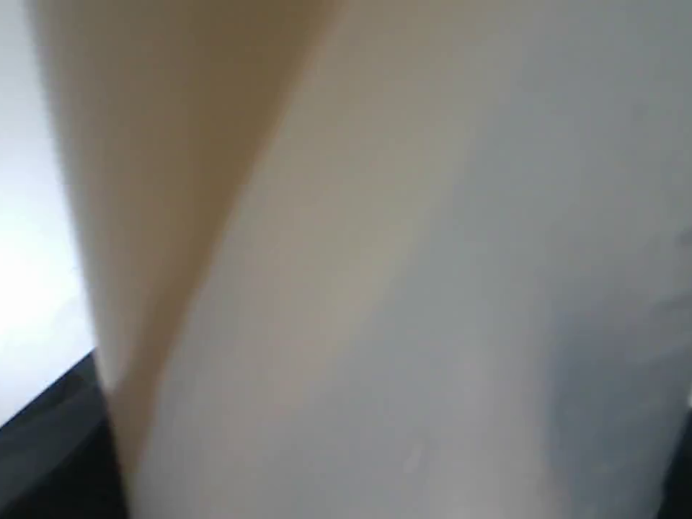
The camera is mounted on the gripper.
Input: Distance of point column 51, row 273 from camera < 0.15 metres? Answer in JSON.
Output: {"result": false}
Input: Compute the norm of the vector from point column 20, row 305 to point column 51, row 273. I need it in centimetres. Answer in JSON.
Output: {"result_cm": 2}
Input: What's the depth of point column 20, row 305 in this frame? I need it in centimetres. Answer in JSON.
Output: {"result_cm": 36}
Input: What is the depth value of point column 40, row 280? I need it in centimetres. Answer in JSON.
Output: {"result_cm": 36}
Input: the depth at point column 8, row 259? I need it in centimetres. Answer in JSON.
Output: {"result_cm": 33}
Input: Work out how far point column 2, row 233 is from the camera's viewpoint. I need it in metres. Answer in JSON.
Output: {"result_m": 0.31}
